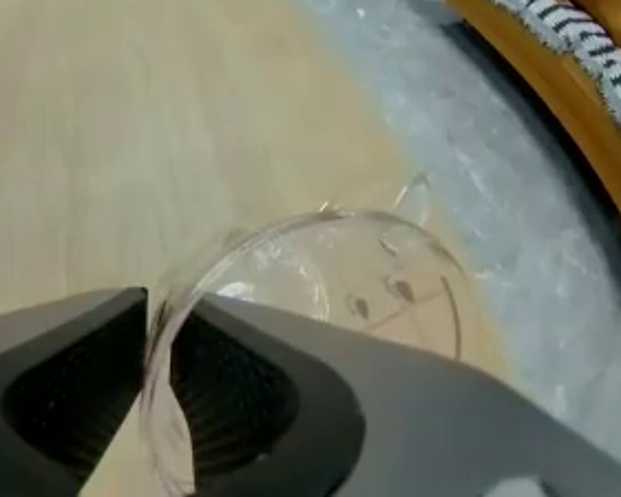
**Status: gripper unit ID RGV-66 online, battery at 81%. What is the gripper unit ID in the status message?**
RGV-66

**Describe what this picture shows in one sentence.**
A gripper with dark jaws is holding the rim of a clear container with a simple face on it, above a pale wood-coloured surface with a greyish, shiny band along one side.

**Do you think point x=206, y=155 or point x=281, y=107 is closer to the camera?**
Going with point x=206, y=155.

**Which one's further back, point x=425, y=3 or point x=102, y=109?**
Point x=425, y=3, by depth.

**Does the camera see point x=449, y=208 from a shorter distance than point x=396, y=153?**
no

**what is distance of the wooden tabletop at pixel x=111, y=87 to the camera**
About 22 cm from the camera.

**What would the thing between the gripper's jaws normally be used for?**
Holding drinks or other contents

